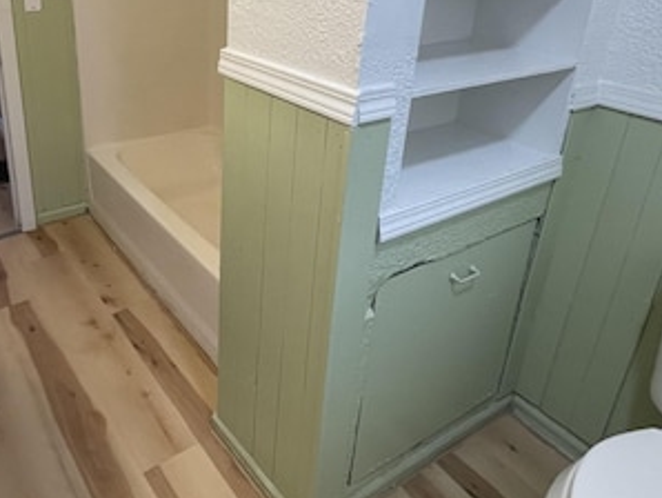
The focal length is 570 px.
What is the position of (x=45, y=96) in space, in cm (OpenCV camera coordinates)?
(-127, -67, 228)

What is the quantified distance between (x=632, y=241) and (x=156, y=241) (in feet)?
5.02

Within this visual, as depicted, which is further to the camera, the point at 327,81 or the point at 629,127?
the point at 629,127

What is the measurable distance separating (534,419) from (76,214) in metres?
2.08

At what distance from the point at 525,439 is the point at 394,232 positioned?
104cm

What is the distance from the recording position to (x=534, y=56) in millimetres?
1470

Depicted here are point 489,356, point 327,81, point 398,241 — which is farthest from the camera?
point 489,356

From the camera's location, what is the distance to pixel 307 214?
116cm

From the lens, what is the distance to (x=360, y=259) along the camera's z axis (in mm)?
1188

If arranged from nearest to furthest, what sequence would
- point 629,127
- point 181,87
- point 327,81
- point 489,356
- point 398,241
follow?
1. point 327,81
2. point 398,241
3. point 629,127
4. point 489,356
5. point 181,87

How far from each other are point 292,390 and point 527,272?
742 mm

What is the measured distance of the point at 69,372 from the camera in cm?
188

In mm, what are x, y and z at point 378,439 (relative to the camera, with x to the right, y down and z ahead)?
(99, 456, 1575)

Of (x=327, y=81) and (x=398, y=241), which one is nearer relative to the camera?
(x=327, y=81)

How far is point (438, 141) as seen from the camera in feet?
5.27

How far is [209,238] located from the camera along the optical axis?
2.26 m

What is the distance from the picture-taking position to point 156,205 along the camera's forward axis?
218 cm

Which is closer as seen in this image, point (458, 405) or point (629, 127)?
point (629, 127)

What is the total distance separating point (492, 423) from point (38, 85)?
7.03 feet

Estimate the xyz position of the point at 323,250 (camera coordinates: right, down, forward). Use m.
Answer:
(-0.03, -0.01, 1.16)

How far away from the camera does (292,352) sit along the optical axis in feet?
4.45

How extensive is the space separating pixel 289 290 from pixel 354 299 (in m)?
0.15

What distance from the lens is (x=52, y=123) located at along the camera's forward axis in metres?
2.36
